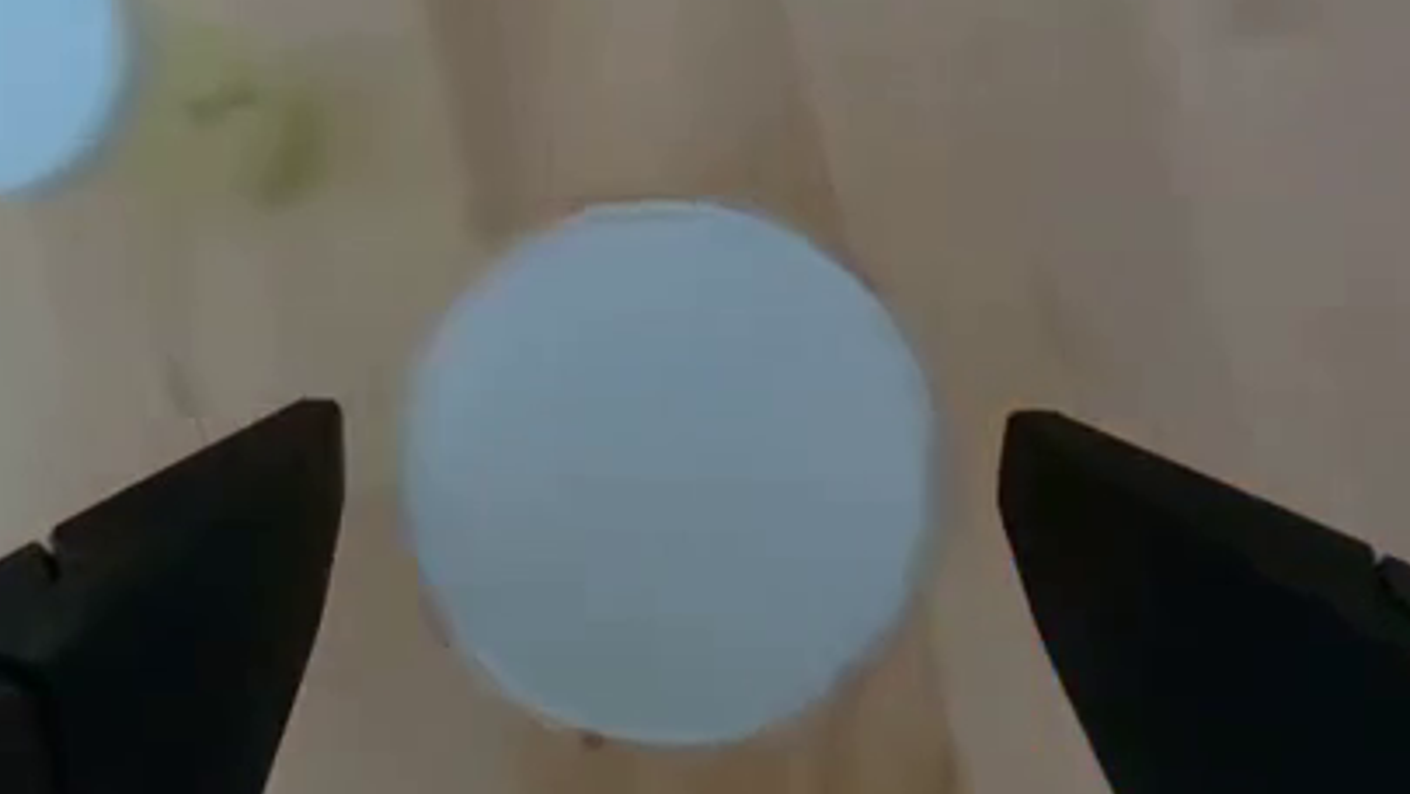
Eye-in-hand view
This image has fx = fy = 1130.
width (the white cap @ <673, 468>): 48 mm
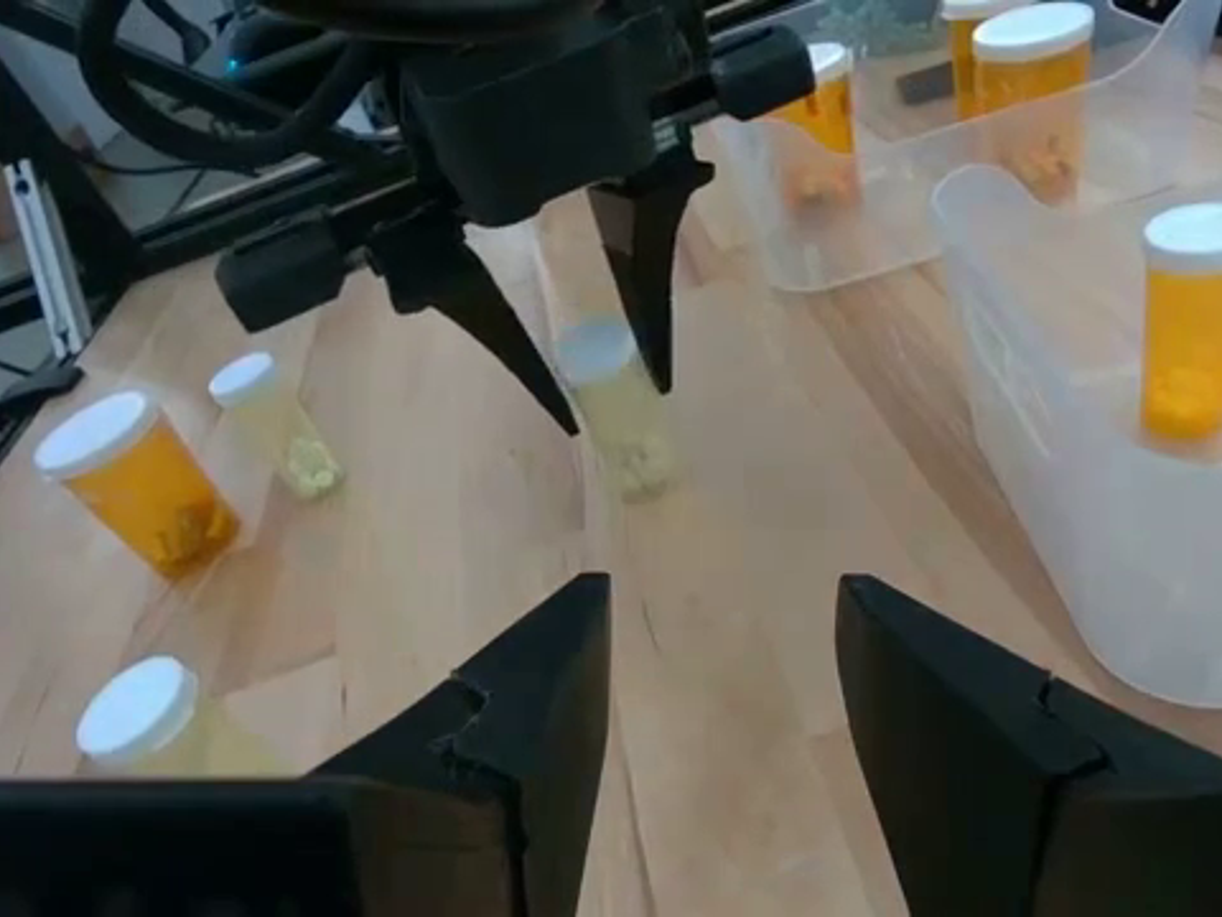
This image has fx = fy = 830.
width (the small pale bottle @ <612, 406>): 26 mm
